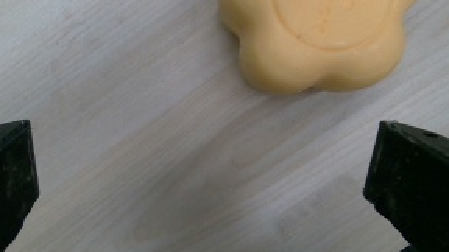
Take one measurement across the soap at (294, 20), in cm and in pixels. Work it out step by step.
True size ≈ 5.8 cm
Endpoints: (222, 20), (403, 20)
Apparent size = 403 - 222 = 181 px
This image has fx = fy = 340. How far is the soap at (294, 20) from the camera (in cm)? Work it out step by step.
Depth = focal length × true size / apparent size = 340 × 5.8 / 181 = 10.9 cm
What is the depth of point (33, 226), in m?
0.145
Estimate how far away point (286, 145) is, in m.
0.143
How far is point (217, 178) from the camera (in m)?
0.143
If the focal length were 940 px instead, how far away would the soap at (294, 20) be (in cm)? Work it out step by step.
Depth = focal length × true size / apparent size = 940 × 5.8 / 181 = 30.1 cm
